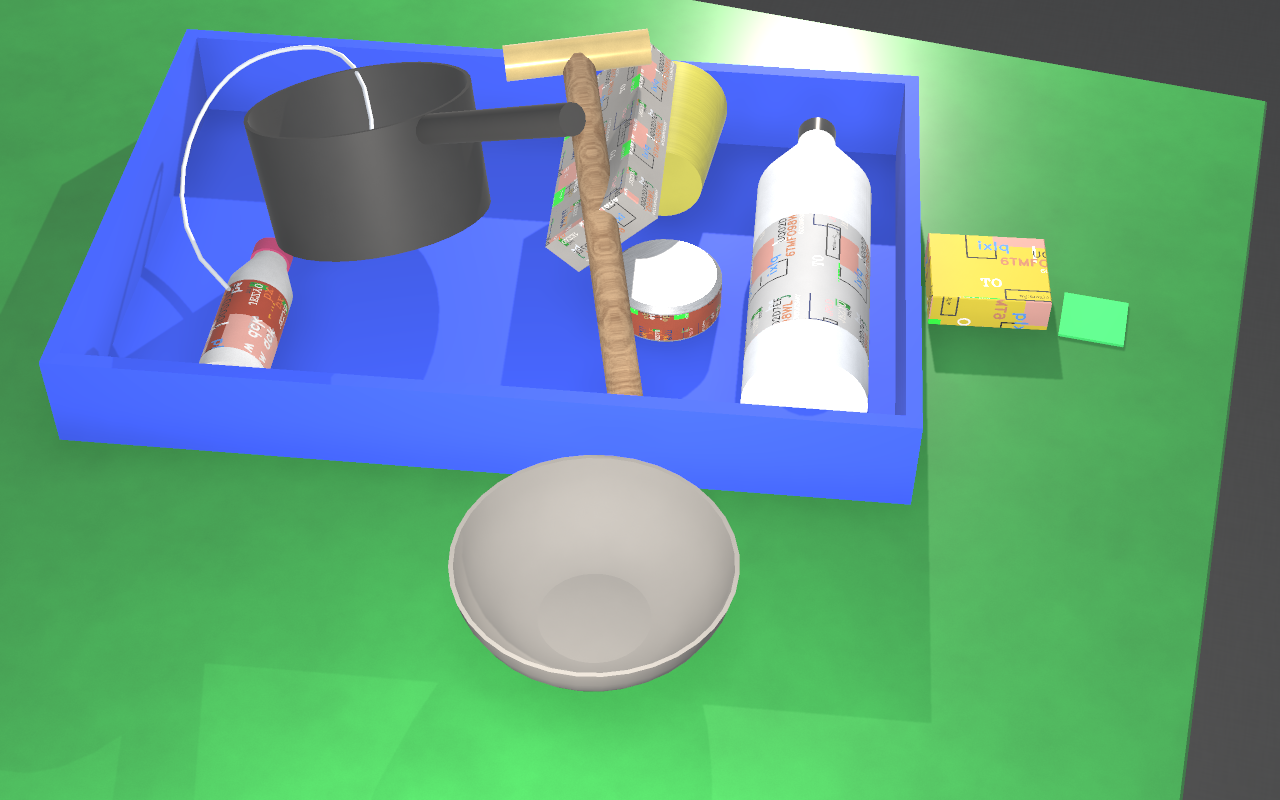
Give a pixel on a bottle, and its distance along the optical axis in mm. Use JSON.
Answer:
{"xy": [252, 310], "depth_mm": 1437}

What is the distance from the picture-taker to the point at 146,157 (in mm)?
1526

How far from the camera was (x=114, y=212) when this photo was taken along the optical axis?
147.5 centimetres

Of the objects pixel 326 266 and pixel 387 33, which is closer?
pixel 326 266

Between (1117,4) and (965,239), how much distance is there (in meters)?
1.958

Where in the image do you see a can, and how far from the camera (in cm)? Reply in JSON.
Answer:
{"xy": [671, 289], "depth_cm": 147.8}

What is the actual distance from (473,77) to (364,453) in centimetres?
39.2

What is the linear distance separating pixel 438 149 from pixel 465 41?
363mm

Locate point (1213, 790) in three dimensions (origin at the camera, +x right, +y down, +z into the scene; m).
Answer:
(0.640, 0.436, 2.229)

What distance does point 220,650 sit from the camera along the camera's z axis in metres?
1.282

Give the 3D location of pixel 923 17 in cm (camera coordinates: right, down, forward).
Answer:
(46.9, -63.3, 330.5)

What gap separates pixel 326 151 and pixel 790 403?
0.370m

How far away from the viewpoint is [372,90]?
1.555 metres

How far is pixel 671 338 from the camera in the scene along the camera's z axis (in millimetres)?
1481

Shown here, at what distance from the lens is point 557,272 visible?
5.062 feet

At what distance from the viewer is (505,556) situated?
1313 mm

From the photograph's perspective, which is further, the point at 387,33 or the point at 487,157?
the point at 387,33

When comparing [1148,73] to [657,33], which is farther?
[1148,73]

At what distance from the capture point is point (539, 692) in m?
1.261
